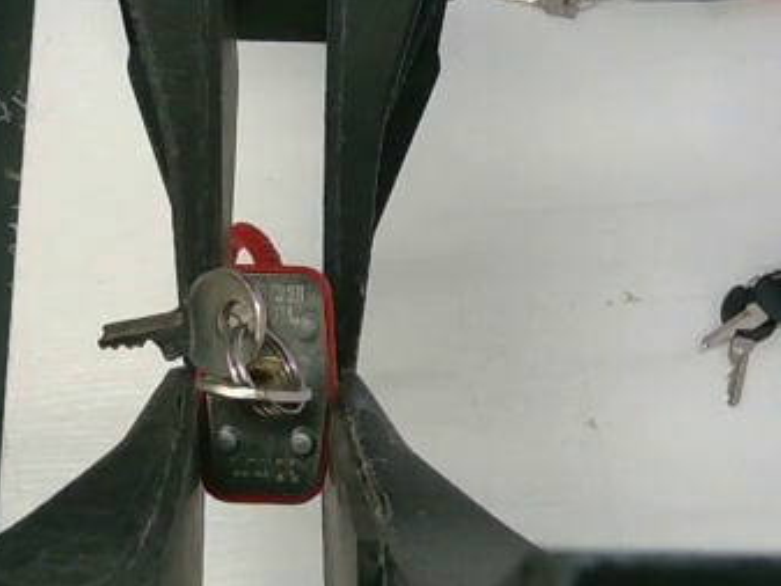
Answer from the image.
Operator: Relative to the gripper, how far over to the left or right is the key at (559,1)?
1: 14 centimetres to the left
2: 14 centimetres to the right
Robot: 2
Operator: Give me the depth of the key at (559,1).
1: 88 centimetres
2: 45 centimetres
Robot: 2
